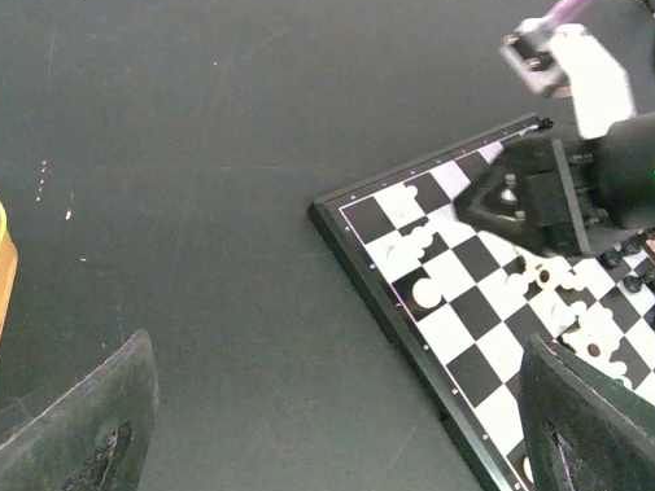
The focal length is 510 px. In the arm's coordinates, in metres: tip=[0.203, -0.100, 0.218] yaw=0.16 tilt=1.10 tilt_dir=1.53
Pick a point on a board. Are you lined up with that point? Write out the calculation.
Board: pixel (462, 343)
Going straight down, the gripper lands at: (191, 480)
Offset right in the image ≈ 0.161 m
Offset up in the image ≈ 0.086 m
Image right, in the arm's axes = (cos(yaw), sin(yaw)) = (cos(0.16), sin(0.16)) = (0.987, 0.159)
Image up, in the arm's axes = (-sin(yaw), cos(yaw)) = (-0.159, 0.987)
Move = offset right × image right + offset up × image up = 0.161 × (0.987, 0.159) + 0.086 × (-0.159, 0.987) = (0.145, 0.110) m
Goal = tip + move = (0.203, -0.100) + (0.145, 0.110) = (0.348, 0.010) m
Distance to move = √(0.145² + 0.110²) = 0.182 m
Lined up (within 0.02 m)? 0.182 ≥ 0.02, so no
